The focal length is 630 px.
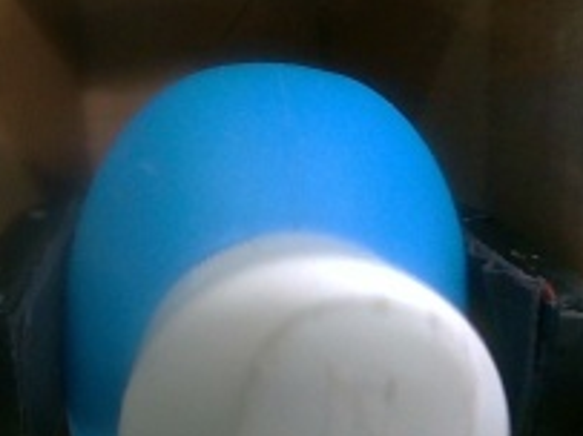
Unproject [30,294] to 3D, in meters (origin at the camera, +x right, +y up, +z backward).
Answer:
(-0.030, -0.009, -0.069)

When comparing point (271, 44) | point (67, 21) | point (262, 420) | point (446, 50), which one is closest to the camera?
point (262, 420)

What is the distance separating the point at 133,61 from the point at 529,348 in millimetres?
192

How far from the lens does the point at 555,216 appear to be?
0.079 metres

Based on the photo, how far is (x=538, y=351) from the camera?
76mm

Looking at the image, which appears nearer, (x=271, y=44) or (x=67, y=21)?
(x=67, y=21)

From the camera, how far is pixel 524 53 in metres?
0.100

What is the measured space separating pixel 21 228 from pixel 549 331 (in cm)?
6.8

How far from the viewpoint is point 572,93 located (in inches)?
3.51

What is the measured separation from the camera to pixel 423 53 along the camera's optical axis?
14.0 centimetres

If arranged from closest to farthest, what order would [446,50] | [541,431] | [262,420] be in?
[262,420] < [541,431] < [446,50]

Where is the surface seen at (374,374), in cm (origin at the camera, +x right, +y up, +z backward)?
(0.7, -1.4, -5.8)

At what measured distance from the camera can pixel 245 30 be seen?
23.5 cm

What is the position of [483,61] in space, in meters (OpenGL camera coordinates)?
(0.032, 0.027, -0.113)

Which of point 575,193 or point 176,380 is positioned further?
point 575,193

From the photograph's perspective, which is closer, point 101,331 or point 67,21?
point 101,331

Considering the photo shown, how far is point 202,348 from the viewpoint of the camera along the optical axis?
0.058 m

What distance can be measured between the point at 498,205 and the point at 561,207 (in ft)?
0.048

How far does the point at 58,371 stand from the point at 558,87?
0.078m

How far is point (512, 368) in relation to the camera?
0.080m

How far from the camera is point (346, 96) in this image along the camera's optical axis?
86 mm
